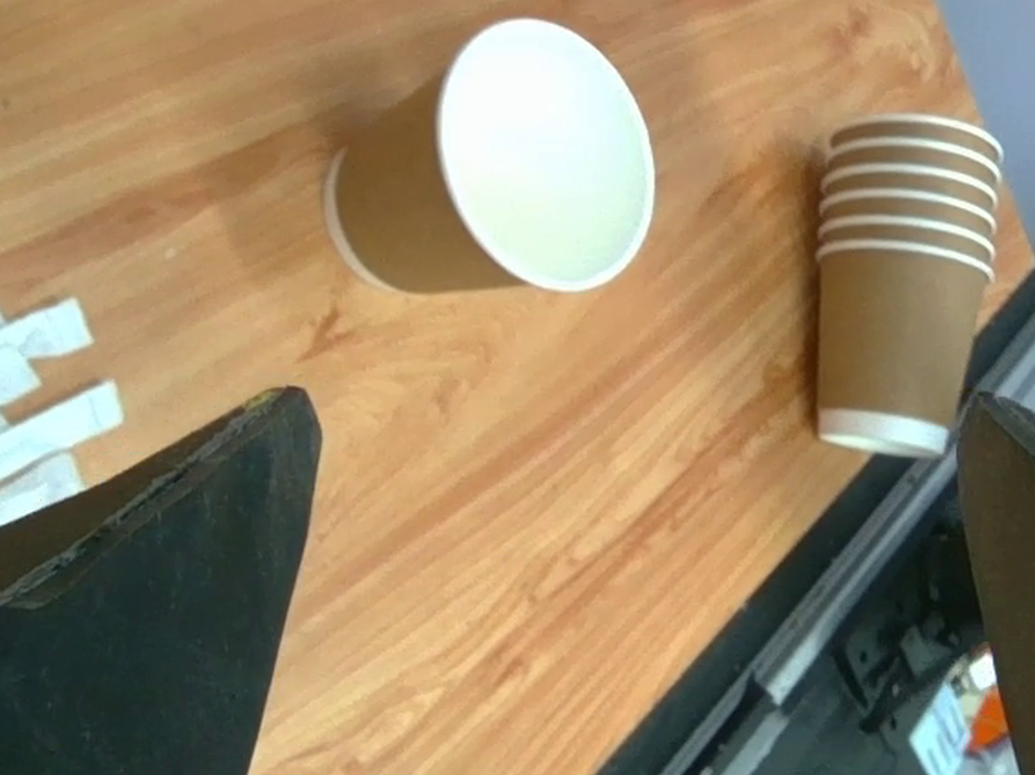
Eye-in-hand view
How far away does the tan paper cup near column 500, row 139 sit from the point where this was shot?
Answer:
43.3 cm
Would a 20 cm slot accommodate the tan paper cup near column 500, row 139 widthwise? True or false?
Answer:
true
